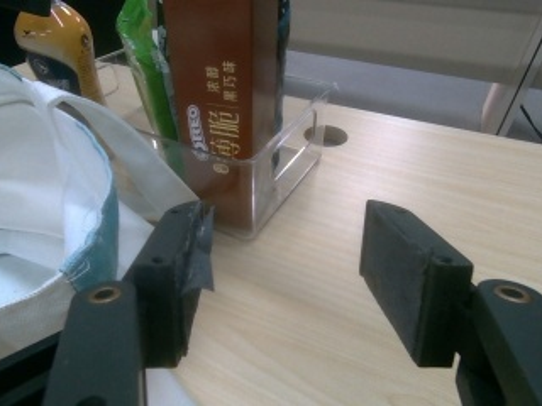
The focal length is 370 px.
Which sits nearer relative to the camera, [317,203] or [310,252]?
[310,252]

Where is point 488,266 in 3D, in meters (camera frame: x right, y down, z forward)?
(0.161, 0.047, 0.282)

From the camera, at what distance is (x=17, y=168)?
0.275 meters

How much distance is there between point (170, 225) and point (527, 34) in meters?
1.528

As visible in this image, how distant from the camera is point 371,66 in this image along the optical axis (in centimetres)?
230.2

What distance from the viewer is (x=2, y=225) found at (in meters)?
0.277

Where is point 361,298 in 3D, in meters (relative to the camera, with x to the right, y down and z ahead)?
(0.062, 0.066, 0.256)

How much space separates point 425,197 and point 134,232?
0.837 ft

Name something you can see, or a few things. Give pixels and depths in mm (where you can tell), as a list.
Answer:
- brown box [222,93]: 226 mm
- clear tray [290,153]

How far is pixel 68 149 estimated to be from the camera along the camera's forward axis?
0.564 feet

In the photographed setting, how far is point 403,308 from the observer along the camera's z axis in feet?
0.267

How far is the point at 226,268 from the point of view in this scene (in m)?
0.274

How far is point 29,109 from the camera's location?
22.2cm

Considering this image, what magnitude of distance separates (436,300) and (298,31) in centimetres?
161.4

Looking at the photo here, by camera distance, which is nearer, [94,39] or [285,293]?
[285,293]

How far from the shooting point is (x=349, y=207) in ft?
1.086

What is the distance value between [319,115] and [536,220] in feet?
0.674

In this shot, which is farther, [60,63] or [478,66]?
[478,66]
